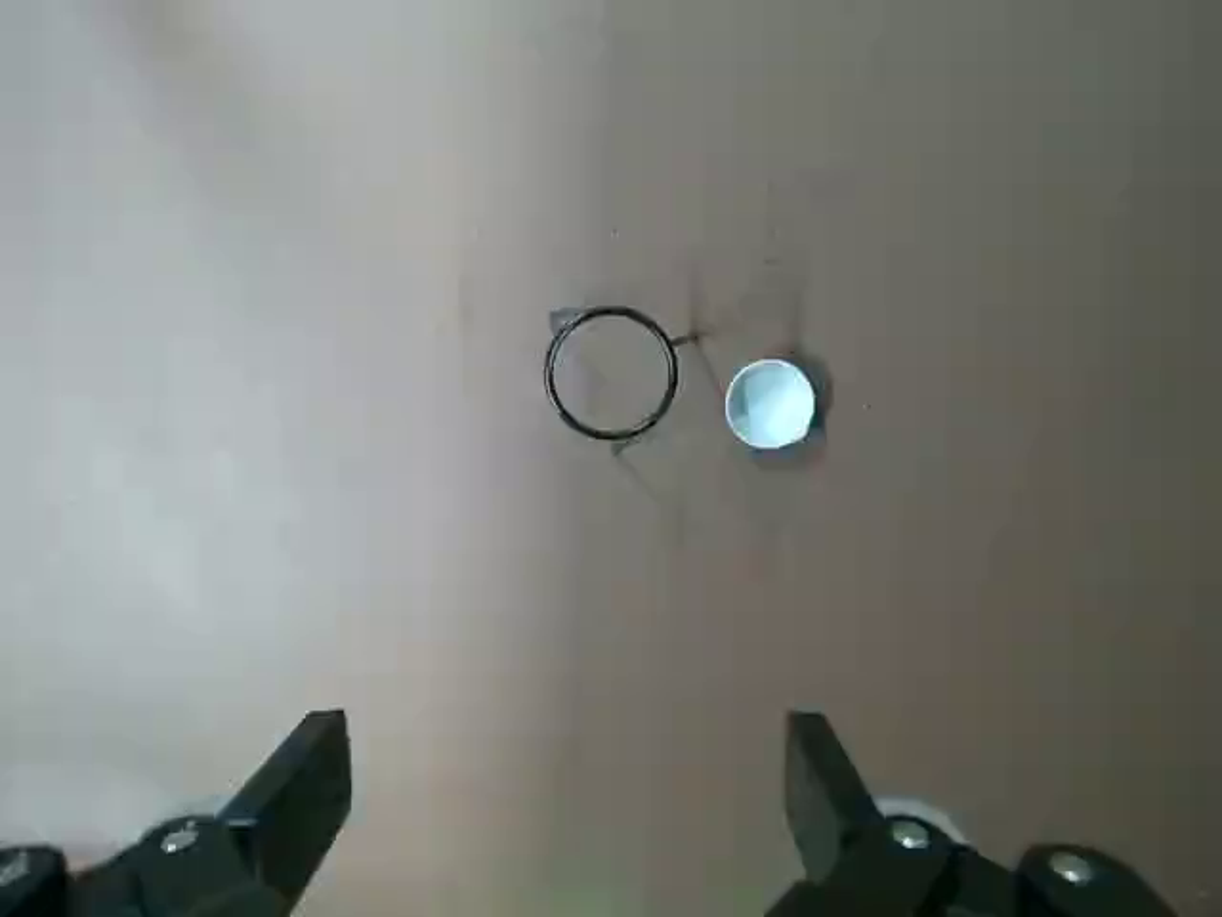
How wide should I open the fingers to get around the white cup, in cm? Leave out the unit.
6.6
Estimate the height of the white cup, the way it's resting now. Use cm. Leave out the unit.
1.9
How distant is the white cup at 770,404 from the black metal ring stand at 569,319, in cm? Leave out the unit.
16.8
